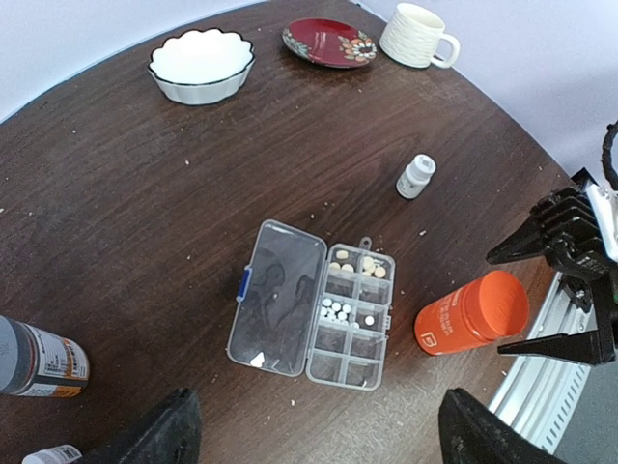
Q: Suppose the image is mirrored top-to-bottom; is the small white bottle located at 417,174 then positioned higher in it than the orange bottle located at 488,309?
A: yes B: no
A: B
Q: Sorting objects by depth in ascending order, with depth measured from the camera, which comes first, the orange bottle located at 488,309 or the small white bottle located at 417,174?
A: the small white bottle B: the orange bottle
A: B
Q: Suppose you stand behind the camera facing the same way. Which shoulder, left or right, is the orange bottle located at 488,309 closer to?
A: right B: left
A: A
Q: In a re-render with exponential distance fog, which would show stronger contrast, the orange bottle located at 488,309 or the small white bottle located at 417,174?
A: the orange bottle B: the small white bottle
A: A
